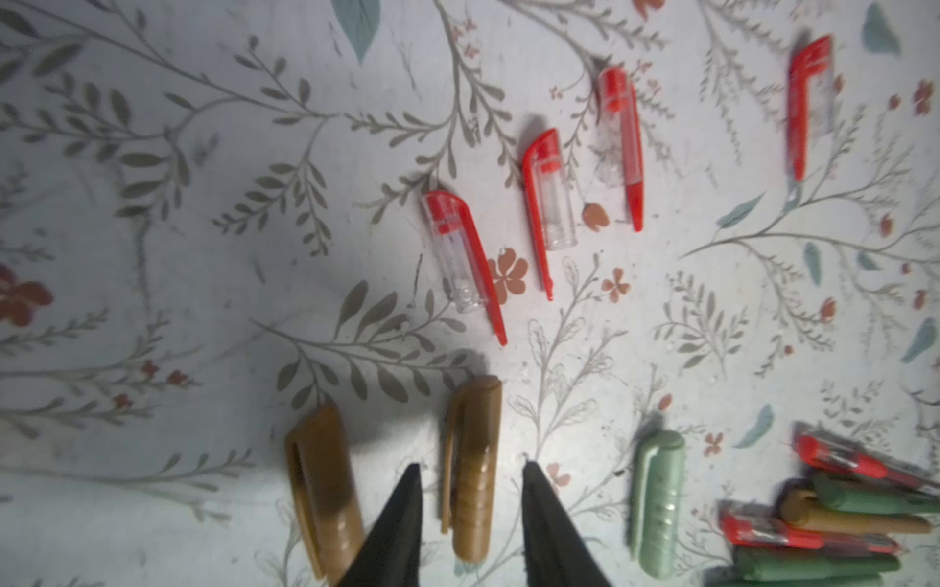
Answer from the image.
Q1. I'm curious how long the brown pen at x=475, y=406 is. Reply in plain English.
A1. Maybe 5.7 centimetres.

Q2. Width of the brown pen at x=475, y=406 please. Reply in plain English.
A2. 1.8 centimetres or so.

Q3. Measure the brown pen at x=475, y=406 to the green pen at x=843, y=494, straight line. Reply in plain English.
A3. ~19.8 centimetres

